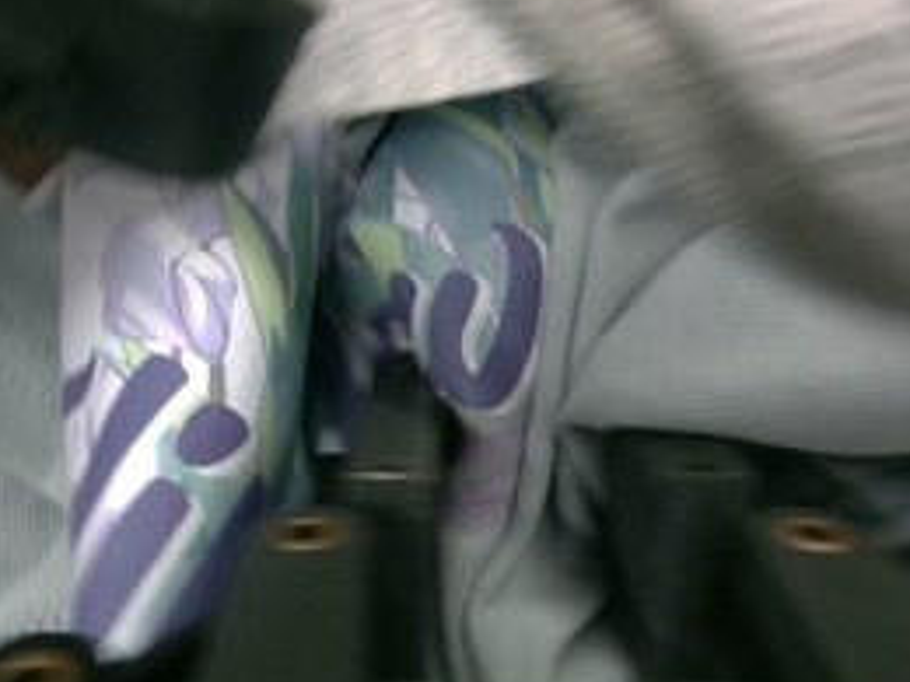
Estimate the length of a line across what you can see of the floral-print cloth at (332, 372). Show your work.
Actual size ≈ 4.8 cm
Edge pixels: (68, 384), (533, 364)
Size in the image = √((533 - 68)² + (384 - 364)²) = 465 px
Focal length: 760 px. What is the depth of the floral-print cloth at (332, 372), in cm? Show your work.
Distance from the camera = focal length · actual size / size in the image = 760 · 4.8 / 465 = 7.8 cm
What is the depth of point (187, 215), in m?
0.073
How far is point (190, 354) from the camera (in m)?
0.073
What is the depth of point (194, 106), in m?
0.065
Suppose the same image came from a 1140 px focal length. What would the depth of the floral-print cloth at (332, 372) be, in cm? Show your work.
Distance from the camera = focal length · actual size / size in the image = 1140 · 4.8 / 465 = 11.8 cm
